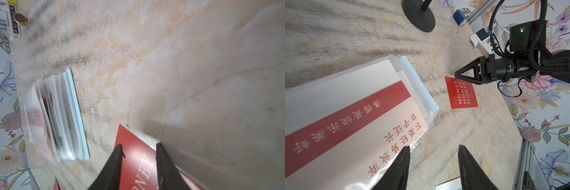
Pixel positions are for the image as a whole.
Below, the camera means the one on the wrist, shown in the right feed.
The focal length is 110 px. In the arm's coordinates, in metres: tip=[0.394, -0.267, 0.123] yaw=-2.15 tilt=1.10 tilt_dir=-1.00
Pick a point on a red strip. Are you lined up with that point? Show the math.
Red strip: pixel (356, 128)
Spot straight below the gripper: (391, 152)
Error right in the picture ≈ -0.058 m
Error up in the picture ≈ 0.023 m
Picture right, in the arm's axes = (cos(yaw), sin(yaw)) = (cos(-2.15), sin(-2.15)) = (-0.547, -0.837)
Picture up, in the arm's axes = (-sin(yaw), cos(yaw)) = (0.837, -0.547)
Move = error right × picture right + error up × picture up = -0.058 × (-0.547, -0.837) + 0.023 × (0.837, -0.547) = (0.051, 0.036) m
Goal = tip + move = (0.394, -0.267) + (0.051, 0.036) = (0.445, -0.231) m
Length of the move = √(0.051² + 0.036²) = 0.062 m
Lined up (within 0.02 m)? 0.062 ≥ 0.02, so no
